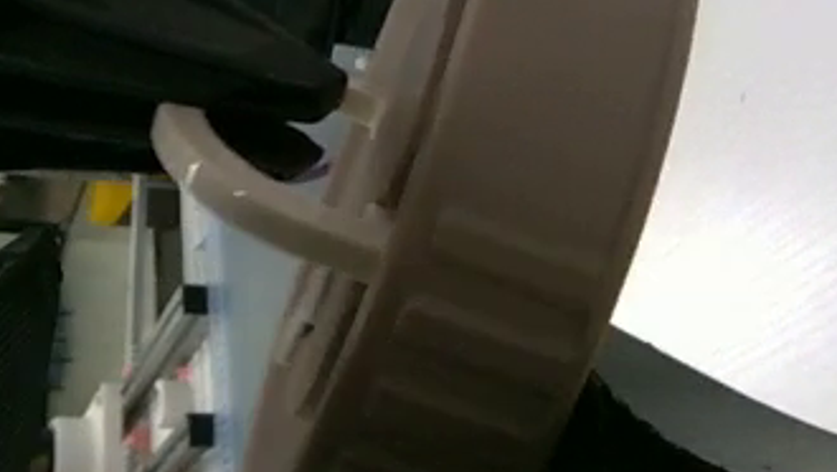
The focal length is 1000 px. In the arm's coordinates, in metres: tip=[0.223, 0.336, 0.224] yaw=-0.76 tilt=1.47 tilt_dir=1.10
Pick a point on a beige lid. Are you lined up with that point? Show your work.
Beige lid: at (467, 239)
Spot straight below the gripper: (248, 242)
Error right in the picture ≈ 0.067 m
Error up in the picture ≈ -0.017 m
Picture right, in the arm's axes = (cos(yaw), sin(yaw)) = (cos(-0.76), sin(-0.76)) = (0.725, -0.689)
Picture up, in the arm's axes = (-sin(yaw), cos(yaw)) = (0.689, 0.725)
Move = error right * picture right + error up * picture up = 0.067 * (0.725, -0.689) + (-0.017) * (0.689, 0.725) = (0.037, -0.058) m
Goal = tip + move = (0.223, 0.336) + (0.037, -0.058) = (0.260, 0.278) m
Length of the move = sqrt(0.037^2 + (-0.058)^2) = 0.069 m
Lined up (within 0.02 m)? 0.069 >= 0.02, so no
